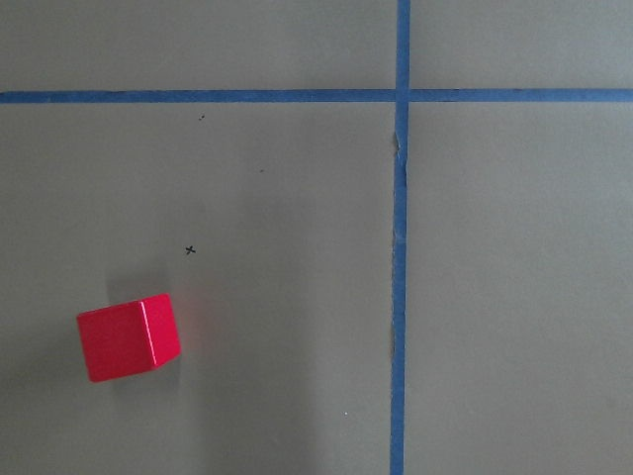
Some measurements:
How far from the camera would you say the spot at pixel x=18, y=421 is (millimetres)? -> 369
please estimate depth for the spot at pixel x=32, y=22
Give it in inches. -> 14.9
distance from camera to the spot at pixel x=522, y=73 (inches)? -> 13.9
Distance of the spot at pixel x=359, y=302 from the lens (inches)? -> 14.0
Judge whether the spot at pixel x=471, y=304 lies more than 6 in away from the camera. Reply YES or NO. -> YES
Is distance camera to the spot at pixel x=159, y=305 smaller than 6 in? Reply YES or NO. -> NO
